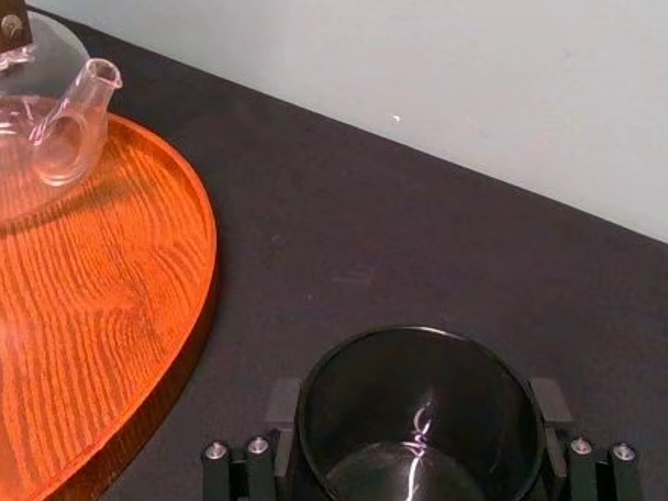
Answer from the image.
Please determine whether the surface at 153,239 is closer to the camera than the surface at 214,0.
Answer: Yep
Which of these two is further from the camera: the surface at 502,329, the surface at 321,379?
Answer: The surface at 502,329
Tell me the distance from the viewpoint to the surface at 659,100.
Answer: 31.3 cm
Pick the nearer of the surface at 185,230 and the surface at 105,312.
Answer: The surface at 105,312
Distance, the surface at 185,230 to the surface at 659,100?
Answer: 26.8 cm
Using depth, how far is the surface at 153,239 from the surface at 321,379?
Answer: 16.0 cm
